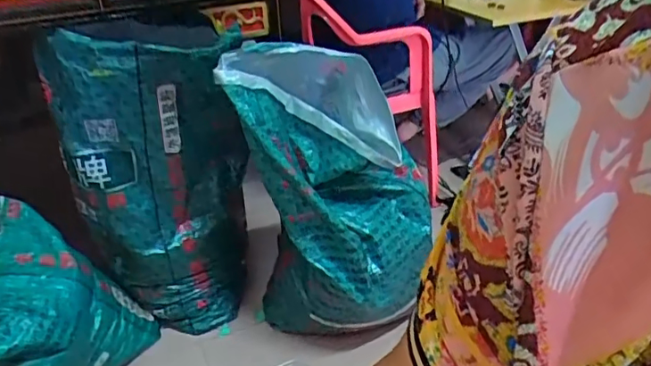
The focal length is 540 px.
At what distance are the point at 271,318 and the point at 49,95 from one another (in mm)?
564

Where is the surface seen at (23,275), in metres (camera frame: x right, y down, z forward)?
(-0.495, 0.151, 0.880)

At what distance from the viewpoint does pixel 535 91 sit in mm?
211

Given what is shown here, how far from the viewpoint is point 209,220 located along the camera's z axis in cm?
105.2

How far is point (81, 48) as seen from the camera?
2.563 ft

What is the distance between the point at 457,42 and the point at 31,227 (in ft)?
3.204

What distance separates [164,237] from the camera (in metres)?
1.022

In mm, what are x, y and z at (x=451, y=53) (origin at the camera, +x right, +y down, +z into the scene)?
(299, -308, 1272)

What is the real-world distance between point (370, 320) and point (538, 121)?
848 millimetres

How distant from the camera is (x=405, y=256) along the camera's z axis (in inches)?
38.35

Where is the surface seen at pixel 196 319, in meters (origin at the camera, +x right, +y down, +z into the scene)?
(-0.267, 0.281, 1.110)

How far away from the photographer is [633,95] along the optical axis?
0.183 meters

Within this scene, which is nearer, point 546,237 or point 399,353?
point 546,237

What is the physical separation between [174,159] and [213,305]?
0.338 metres

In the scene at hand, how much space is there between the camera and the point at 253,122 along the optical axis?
2.640 feet

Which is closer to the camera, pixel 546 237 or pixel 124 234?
pixel 546 237

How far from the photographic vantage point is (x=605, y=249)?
19.5 cm

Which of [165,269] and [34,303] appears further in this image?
[165,269]

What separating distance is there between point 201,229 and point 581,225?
3.053 feet

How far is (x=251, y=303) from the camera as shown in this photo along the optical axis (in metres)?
1.193

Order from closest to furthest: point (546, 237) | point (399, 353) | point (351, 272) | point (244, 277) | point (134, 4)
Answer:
1. point (546, 237)
2. point (399, 353)
3. point (134, 4)
4. point (351, 272)
5. point (244, 277)

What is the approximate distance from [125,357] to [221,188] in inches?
14.50

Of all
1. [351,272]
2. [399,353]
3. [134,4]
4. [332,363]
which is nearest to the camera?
[399,353]
